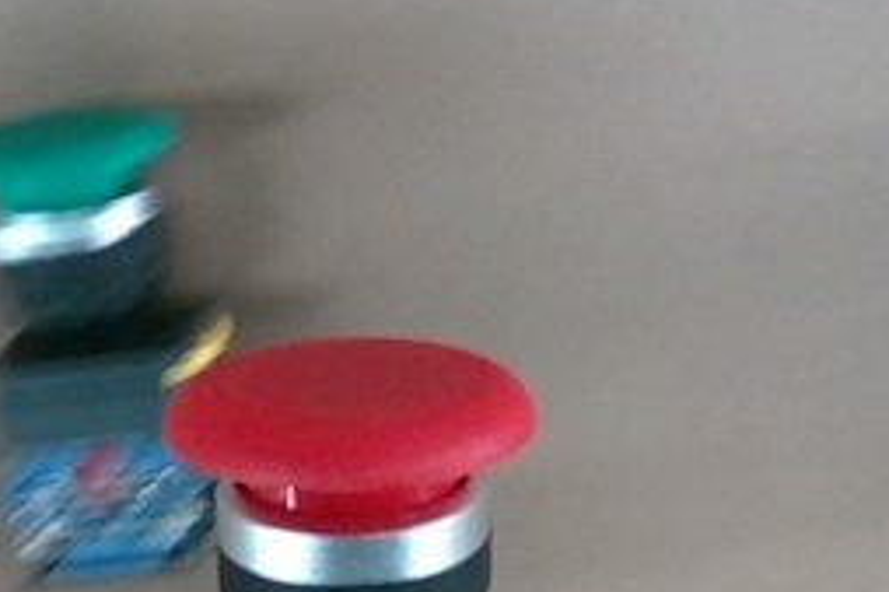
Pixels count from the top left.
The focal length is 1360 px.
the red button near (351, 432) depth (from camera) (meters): 0.14
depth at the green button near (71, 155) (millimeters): 226
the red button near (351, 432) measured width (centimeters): 4
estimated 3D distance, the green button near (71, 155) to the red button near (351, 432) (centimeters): 11
